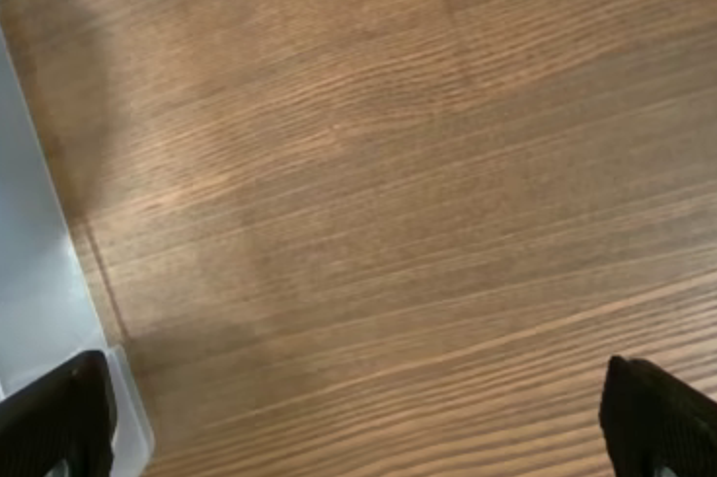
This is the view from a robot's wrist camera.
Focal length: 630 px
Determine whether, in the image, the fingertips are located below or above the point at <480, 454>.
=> above
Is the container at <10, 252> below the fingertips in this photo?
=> no
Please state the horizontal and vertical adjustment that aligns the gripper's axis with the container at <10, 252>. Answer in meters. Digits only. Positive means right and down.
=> [-0.174, 0.096]
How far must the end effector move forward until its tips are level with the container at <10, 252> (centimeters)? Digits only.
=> 17.9
